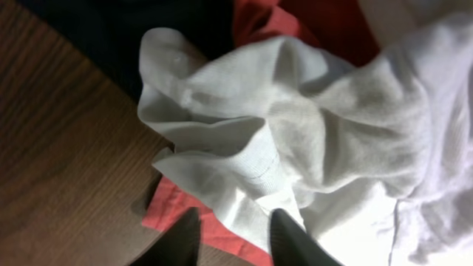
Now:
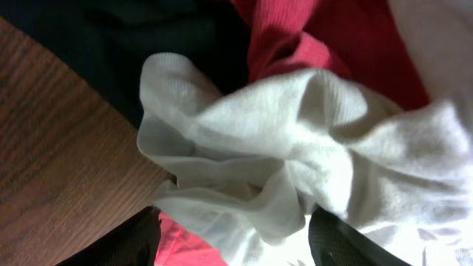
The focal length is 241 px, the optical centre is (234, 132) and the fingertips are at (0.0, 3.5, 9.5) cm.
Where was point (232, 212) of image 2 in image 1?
[223, 172]
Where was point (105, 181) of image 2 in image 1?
[108, 153]
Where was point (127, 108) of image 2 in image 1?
[127, 84]
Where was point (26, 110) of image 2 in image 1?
[34, 88]
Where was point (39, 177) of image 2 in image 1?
[48, 150]
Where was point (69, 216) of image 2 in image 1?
[76, 187]
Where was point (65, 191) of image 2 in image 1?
[72, 163]
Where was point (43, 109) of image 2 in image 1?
[50, 86]
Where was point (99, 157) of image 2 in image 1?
[102, 131]
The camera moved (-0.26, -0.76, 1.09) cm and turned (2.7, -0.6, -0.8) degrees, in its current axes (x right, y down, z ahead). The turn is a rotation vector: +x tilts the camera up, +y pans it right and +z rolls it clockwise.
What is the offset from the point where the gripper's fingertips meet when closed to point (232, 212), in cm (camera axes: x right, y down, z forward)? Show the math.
In image 1: (223, 172)
Lens distortion: small
With the camera's turn undone = (223, 172) rotated by (-2.7, 0.6, 0.8) degrees = (225, 184)
Parallax in y = 184 − 212 = -28 px
Pixels from centre = 184 − 132 = 52 px
Depth = (focal length × move down − pixels from centre × move ahead) ÷ parallax = (241 × (-0.76) − 52 × 1.09) ÷ (-28) = (-183.16 − 56.68) ÷ (-28) = -239.84 ÷ (-28) = 8.6 cm
Right of the camera = (x − centre x) × depth ÷ focal length = (232 − 234) × 8.6 ÷ 241 = -0.1 cm
Down from the camera = (y − centre y) × depth ÷ focal length = (212 − 132) × 8.6 ÷ 241 = 2.9 cm
From the fingertips = (right, down, depth) − fingertips = (-0.1, 2.9, 8.6) − (0.0, 3.5, 9.5) = (-0.1, -0.6, -0.9) cm
Between the fingers? yes
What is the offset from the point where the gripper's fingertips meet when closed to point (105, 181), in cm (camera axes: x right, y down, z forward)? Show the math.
In image 1: (108, 153)
Lens distortion: small
With the camera's turn undone = (108, 153) rotated by (-2.7, 0.6, 0.8) degrees = (110, 163)
Parallax in y = 163 − 181 = -18 px
Pixels from centre = 163 − 132 = 31 px
Depth = (focal length × move down − pixels from centre × move ahead) ÷ parallax = (241 × (-0.76) − 31 × 1.09) ÷ (-18) = (-183.16 − 33.79) ÷ (-18) = -216.95 ÷ (-18) = 12.1 cm
Right of the camera = (x − centre x) × depth ÷ focal length = (105 − 234) × 12.1 ÷ 241 = -6.5 cm
Down from the camera = (y − centre y) × depth ÷ focal length = (181 − 132) × 12.1 ÷ 241 = 2.5 cm
From the fingertips = (right, down, depth) − fingertips = (-6.5, 2.5, 12.1) − (0.0, 3.5, 9.5) = (-6.5, -1.0, 2.6) cm
Between the fingers? no
